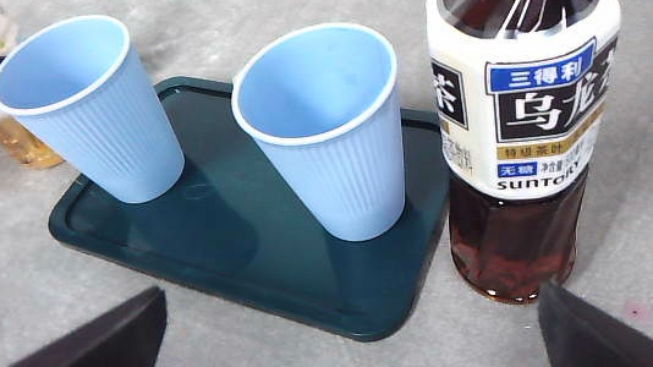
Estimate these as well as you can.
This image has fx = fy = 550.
### For the fingertips to meet the label at (520, 100), what sideways, vertical and forward/back shift is required? Give it in metres.
0.052 meters right, then 0.029 meters up, then 0.067 meters forward

### Looking through the gripper camera, what's the vertical distance between the gripper's aim line and the bottle at (522, 27)? Give it in metres.
0.052 meters up

### Straight-line distance, gripper fingertips to the tray at (229, 233)? Give it in metres.
0.246 meters

### Should the TCP slide left or right to align with the bottle at (522, 27)?
right

### How far does the arm still need to advance before the fingertips are even with the bottle at (522, 27)? Give it in metres.
0.063 meters

